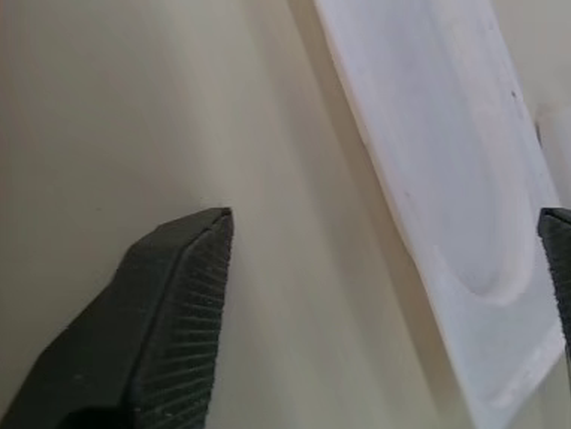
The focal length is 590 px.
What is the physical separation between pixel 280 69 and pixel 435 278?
6.2 centimetres

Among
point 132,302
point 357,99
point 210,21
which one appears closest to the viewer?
point 132,302

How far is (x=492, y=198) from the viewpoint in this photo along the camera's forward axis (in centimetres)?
17.7

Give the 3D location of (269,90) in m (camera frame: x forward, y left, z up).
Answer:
(0.122, 0.003, 0.026)

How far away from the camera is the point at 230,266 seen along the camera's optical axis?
0.344 feet

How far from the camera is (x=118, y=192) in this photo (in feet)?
0.304

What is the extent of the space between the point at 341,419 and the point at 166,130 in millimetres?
63

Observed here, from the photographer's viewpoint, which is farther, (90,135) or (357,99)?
(357,99)

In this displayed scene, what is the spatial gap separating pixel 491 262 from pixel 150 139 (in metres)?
0.110

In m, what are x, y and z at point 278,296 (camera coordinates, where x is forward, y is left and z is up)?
(0.111, 0.001, -0.015)

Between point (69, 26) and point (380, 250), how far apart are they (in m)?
0.078

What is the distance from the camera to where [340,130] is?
0.134m

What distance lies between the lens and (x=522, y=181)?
18.8 centimetres

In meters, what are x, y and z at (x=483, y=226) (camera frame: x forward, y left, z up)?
(0.169, -0.058, -0.004)

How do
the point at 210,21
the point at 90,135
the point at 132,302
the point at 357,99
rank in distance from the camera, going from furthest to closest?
the point at 357,99
the point at 210,21
the point at 90,135
the point at 132,302

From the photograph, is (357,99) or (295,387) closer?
(295,387)

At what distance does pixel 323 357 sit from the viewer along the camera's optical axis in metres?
0.115

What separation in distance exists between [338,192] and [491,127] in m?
0.081

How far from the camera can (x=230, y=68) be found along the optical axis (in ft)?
0.383

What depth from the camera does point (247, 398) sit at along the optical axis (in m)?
0.100

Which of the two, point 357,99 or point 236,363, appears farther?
point 357,99

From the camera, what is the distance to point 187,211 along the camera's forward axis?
0.333ft

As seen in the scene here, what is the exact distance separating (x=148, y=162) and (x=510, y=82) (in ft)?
0.469
